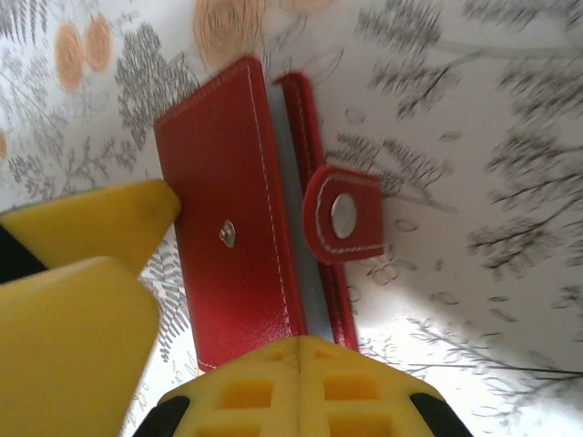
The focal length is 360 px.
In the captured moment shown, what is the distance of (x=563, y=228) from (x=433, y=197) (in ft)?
0.100

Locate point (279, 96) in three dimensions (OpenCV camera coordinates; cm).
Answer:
(-0.5, -4.1, 11.9)

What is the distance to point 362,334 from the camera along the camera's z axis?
0.119 metres

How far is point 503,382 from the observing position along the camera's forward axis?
9.4 centimetres

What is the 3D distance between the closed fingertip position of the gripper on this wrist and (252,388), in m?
0.024

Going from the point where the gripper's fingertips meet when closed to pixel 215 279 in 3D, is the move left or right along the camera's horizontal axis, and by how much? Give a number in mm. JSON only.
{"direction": "left", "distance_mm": 30}

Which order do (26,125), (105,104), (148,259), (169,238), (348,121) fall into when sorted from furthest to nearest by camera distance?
(26,125) → (105,104) → (169,238) → (148,259) → (348,121)

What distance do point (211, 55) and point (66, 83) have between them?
0.472 feet

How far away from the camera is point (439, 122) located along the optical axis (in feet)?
0.310

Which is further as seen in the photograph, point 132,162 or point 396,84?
point 132,162

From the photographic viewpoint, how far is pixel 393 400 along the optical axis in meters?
0.061

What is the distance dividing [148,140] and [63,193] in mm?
126

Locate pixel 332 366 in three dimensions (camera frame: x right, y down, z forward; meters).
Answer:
(0.008, 0.031, 0.073)

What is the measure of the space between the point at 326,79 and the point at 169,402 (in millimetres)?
98

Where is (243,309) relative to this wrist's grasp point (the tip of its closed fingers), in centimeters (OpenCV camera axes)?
(-1.8, -0.5, 2.8)

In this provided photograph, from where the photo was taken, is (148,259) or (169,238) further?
(169,238)

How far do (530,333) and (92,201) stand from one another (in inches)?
5.71

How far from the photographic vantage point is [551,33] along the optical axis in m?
0.078

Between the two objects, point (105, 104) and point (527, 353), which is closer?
point (527, 353)

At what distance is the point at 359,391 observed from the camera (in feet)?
0.236

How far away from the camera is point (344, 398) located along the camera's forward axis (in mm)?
73

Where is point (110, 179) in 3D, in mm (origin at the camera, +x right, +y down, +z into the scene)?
(-109, -23, 211)

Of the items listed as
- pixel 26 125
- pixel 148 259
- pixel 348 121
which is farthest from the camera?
pixel 26 125

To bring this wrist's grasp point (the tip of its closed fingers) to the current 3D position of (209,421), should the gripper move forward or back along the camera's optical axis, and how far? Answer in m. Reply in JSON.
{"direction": "back", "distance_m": 0.036}

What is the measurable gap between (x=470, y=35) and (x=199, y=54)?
106 millimetres

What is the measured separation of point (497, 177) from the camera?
8.8cm

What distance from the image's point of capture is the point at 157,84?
16.9 centimetres
